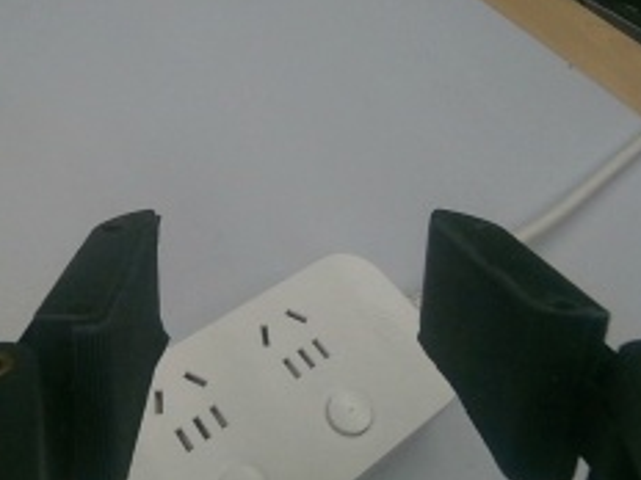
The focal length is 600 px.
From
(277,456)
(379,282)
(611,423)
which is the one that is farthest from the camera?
(379,282)

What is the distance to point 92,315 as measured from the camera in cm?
6.8

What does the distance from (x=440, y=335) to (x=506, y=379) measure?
1.8cm

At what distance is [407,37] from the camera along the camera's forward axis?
37.7 cm

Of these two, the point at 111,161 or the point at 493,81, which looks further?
the point at 493,81

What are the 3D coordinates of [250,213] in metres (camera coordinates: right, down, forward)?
(-0.033, -0.012, 0.275)

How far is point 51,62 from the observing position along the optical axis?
0.30m

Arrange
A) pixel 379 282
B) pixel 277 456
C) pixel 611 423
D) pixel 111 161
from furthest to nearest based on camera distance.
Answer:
pixel 111 161 > pixel 379 282 > pixel 277 456 > pixel 611 423

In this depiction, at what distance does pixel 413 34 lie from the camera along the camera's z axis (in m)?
0.38

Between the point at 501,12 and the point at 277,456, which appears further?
the point at 501,12

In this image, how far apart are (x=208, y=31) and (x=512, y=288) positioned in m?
0.31

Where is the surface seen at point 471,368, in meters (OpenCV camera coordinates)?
(0.021, 0.018, 0.091)

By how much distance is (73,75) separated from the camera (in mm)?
301

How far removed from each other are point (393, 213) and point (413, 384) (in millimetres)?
103

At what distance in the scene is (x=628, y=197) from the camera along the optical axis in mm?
331

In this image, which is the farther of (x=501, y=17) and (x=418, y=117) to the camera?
(x=501, y=17)

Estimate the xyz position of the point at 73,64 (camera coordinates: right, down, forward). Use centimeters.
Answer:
(-13.3, -9.5, 30.5)

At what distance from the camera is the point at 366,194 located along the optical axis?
0.30m

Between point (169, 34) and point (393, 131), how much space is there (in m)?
0.14

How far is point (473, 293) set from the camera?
0.09 meters

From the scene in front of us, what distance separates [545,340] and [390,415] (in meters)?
0.13

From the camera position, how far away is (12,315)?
22.1 centimetres

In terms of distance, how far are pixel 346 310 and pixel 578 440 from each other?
14.3 centimetres
